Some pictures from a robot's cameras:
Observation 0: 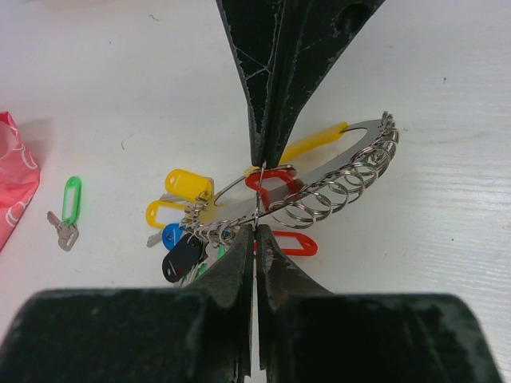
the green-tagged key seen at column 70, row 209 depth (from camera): 11.7 inches
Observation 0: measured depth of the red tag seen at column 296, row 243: 8.1 inches
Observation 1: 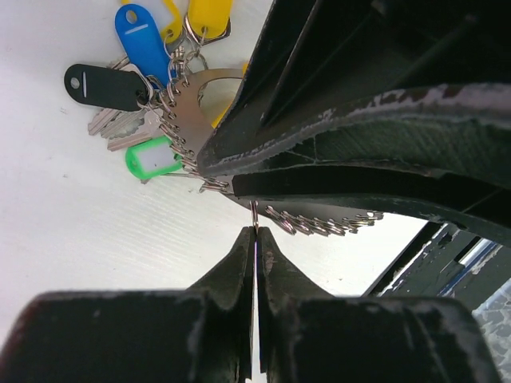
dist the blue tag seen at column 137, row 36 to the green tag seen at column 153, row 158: 2.8 inches
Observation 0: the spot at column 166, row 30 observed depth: 11.9 inches
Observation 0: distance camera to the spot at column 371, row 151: 5.2 inches
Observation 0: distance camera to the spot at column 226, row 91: 10.2 inches
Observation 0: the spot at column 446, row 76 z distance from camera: 7.8 inches
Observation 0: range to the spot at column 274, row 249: 4.3 inches
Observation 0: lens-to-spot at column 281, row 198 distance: 5.5 inches
